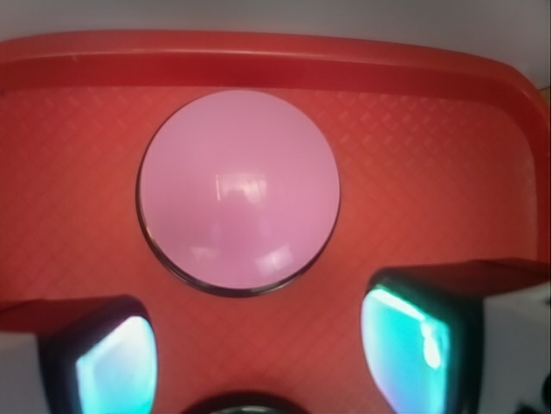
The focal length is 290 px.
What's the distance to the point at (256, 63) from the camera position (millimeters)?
124 millimeters
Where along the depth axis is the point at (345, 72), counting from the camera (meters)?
0.130 meters
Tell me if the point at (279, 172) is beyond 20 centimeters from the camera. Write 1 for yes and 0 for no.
0
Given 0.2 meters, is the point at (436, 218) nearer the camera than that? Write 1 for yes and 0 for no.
1
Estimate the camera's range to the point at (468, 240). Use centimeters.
14.8 centimeters
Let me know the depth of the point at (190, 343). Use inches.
5.1 inches
